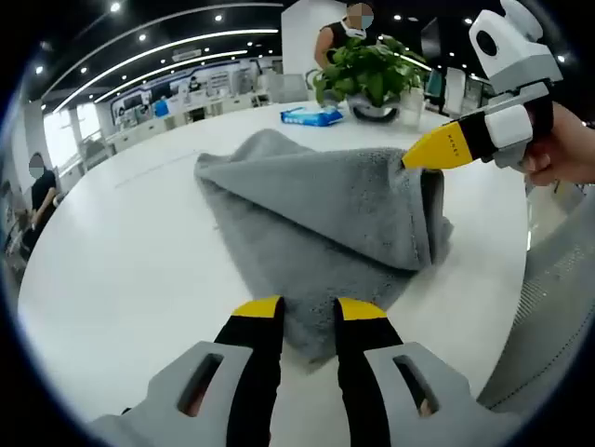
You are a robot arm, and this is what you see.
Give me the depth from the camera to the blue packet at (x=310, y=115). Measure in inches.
The camera is 19.5 inches from the blue packet at (x=310, y=115).

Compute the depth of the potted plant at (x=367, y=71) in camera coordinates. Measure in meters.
Somewhere near 0.425 meters.

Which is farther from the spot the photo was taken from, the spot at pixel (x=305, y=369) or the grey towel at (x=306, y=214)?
The grey towel at (x=306, y=214) is the farther one.

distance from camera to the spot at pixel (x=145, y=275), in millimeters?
Depth: 134 millimeters.

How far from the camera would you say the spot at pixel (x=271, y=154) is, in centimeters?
Roughly 28.5 centimeters.

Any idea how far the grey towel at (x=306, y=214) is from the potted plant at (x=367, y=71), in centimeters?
Looks like 51.8 centimeters.

